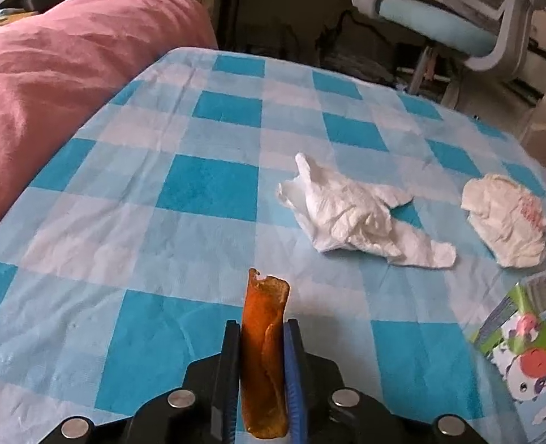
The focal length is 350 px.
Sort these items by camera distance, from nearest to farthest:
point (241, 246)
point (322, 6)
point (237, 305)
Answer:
point (237, 305), point (241, 246), point (322, 6)

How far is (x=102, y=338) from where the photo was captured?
0.388 ft

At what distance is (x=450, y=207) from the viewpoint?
0.24 meters

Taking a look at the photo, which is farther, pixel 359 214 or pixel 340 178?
pixel 340 178

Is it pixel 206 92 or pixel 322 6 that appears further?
pixel 322 6

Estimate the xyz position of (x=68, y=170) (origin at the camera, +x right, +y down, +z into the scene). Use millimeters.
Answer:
(-123, -33, 184)

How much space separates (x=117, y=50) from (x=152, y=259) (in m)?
0.28

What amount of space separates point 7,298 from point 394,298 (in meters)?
0.18

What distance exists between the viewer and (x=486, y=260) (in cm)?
20.6

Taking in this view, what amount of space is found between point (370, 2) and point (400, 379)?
2.628 ft

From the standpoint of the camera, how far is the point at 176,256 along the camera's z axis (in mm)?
157

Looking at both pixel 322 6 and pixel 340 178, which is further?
pixel 322 6

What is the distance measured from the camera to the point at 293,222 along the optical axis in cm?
19.3

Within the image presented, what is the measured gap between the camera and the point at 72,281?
133 millimetres

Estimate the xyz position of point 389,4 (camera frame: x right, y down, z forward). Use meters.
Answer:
(0.269, -0.497, 0.653)

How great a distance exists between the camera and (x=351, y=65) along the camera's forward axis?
1.26 metres

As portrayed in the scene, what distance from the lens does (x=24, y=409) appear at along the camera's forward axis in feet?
0.29

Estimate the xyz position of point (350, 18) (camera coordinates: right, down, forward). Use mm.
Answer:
(334, -862, 1271)

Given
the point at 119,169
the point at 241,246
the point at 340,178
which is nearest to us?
the point at 241,246

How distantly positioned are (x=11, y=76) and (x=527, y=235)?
40.3 cm

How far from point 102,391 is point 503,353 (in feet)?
0.55

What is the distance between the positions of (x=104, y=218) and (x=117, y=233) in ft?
0.04

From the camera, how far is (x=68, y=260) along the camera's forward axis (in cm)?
14.0
